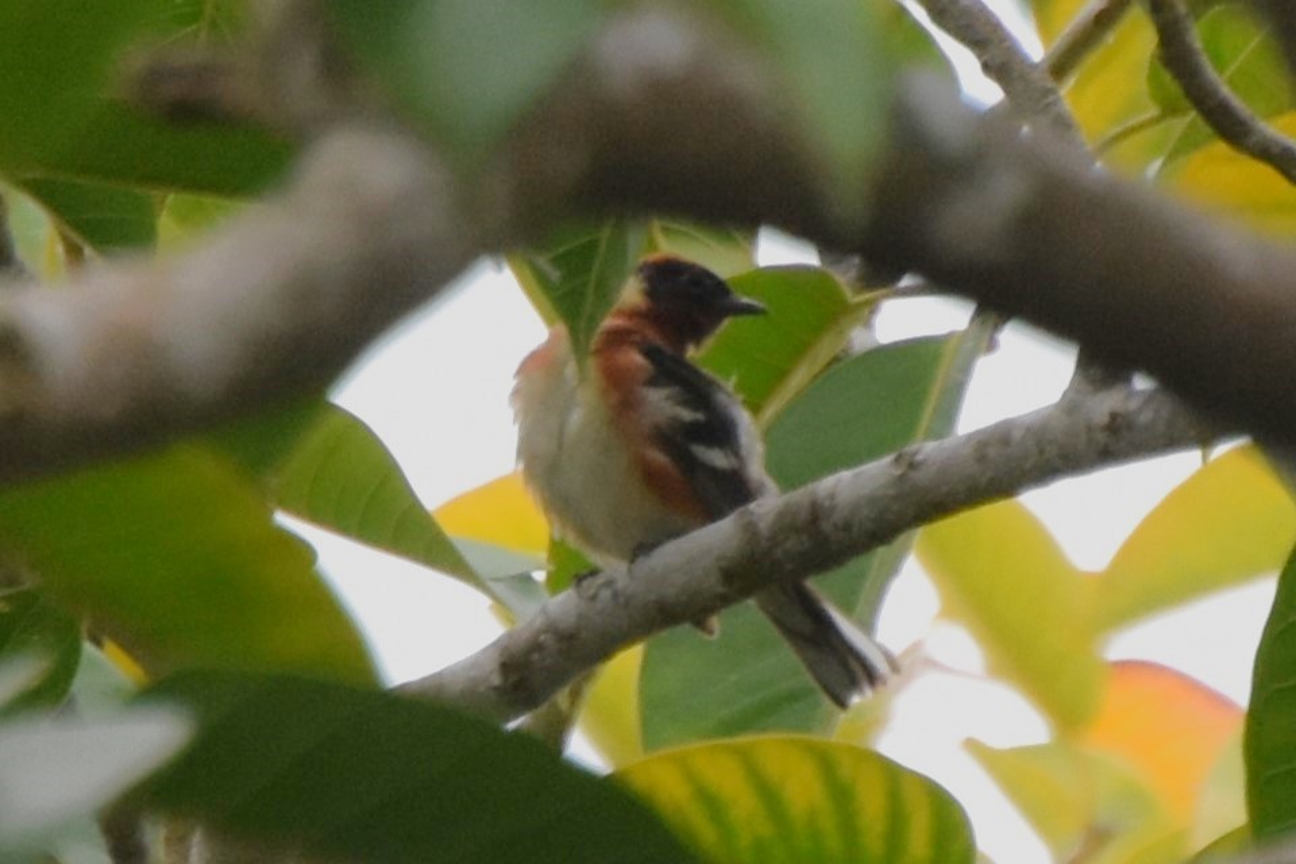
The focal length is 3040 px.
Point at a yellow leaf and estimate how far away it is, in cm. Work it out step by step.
Pixel: (1019, 604)
Opposite edges: (957, 517), (1090, 714)
Span in pixels = sqrt((1090 - 957)^2 + (714 - 517)^2) = 238 px
Actual span: about 6.0 cm
Depth = focal length * actual span / span in pixels = 3040 * 6.0 / 238 = 76.6 cm
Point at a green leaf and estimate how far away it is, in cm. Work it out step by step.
Pixel: (798, 458)
Opposite edges: (685, 741), (920, 340)
Span in pixels = sqrt((920 - 685)^2 + (741 - 340)^2) = 465 px
Actual span: about 11.7 cm
Depth = focal length * actual span / span in pixels = 3040 * 11.7 / 465 = 76.5 cm
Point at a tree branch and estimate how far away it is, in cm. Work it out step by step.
Pixel: (802, 540)
Opposite edges: (408, 691), (1169, 400)
Span in pixels = sqrt((1169 - 408)^2 + (691 - 400)^2) = 815 px
Actual span: about 18.2 cm
Depth = focal length * actual span / span in pixels = 3040 * 18.2 / 815 = 67.9 cm
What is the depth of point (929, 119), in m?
0.440
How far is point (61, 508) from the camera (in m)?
0.518
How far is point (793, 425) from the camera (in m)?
0.769
